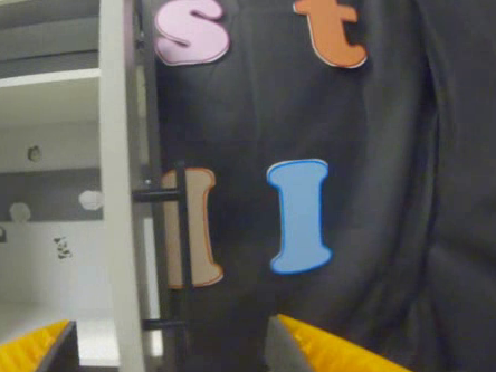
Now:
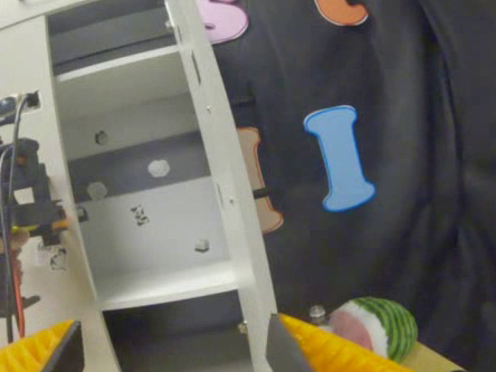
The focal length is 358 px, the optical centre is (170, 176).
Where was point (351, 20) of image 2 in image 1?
[345, 62]
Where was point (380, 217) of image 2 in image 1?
[329, 286]
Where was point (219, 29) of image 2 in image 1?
[194, 48]
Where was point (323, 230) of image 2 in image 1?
[264, 293]
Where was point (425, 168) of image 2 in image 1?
[390, 237]
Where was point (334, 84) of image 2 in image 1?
[311, 131]
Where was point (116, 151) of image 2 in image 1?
[48, 172]
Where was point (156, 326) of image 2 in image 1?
hidden
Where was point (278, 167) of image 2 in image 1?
[228, 216]
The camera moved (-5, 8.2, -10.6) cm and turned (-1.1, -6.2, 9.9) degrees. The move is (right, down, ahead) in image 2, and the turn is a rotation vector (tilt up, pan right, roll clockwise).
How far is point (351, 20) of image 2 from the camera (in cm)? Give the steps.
Same point in image 1: (345, 62)
Lens distortion: too large to triangulate
Depth ≈ 82.9 cm
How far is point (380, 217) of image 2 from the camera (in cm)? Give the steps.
Same point in image 1: (329, 286)
Lens distortion: too large to triangulate
Depth ≈ 83.5 cm
